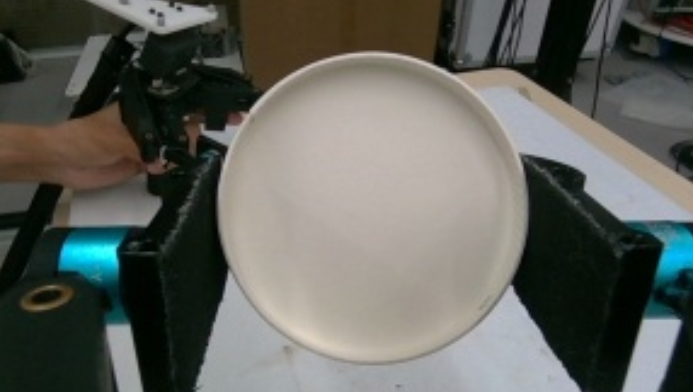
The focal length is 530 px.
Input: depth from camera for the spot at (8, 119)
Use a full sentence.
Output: The spot at (8, 119) has a depth from the camera of 201.3 centimeters.
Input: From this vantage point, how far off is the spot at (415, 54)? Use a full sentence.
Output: The spot at (415, 54) sits 206.3 centimeters from the camera.
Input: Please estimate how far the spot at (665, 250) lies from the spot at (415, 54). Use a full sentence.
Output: From the spot at (665, 250) to the spot at (415, 54) it is 206.8 centimeters.
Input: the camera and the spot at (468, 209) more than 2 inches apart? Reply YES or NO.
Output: YES.
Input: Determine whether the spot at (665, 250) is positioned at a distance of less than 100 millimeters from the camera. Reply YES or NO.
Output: YES.
